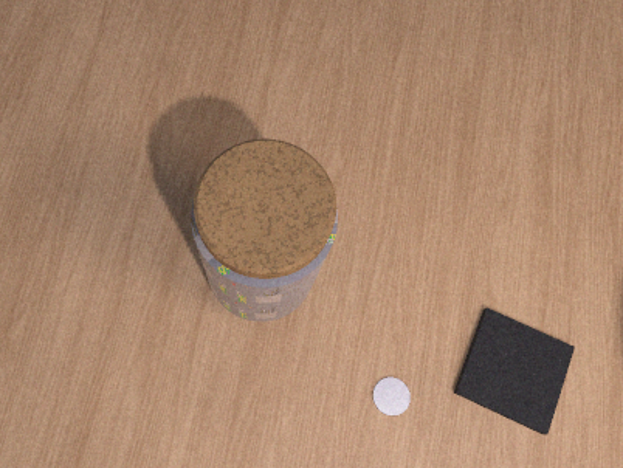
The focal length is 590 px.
What's nearer the camera in this picture, the jar at (264, 227) or the coin at (391, 395)?
A. the coin
B. the jar
Answer: B. the jar
Depth-wise, how much farther is the spot at (330, 58) than the tile at (515, 371)?
A. 6.7 cm
B. 10.7 cm
Answer: A. 6.7 cm
Is the spot at (262, 151) nearer the camera than the spot at (329, 273) is?
A. No
B. Yes
Answer: B. Yes
Is the camera more than 90 cm away from the spot at (399, 388)?
A. No
B. Yes
Answer: A. No
How far is it from the spot at (619, 433) over to the tile at (515, 371)?
A. 3.7 cm
B. 0.8 cm
C. 1.7 cm
D. 8.1 cm
Answer: D. 8.1 cm
I'd like the distance from the camera to the spot at (619, 433).
A. 42.7 cm
B. 24.4 cm
Answer: A. 42.7 cm
